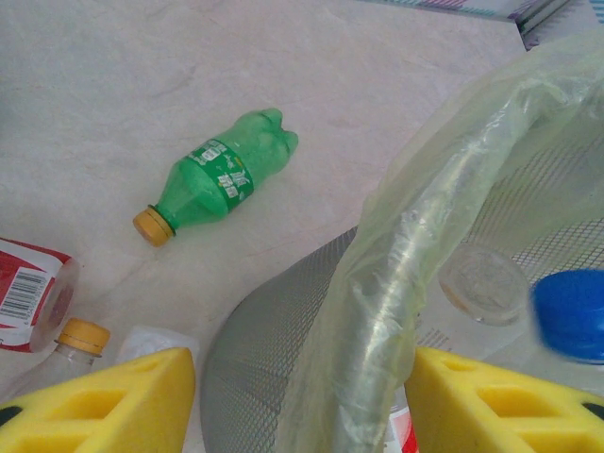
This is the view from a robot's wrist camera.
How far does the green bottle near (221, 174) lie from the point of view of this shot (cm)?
29.7

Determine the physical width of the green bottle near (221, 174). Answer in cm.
5.6

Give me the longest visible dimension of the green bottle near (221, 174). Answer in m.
0.156

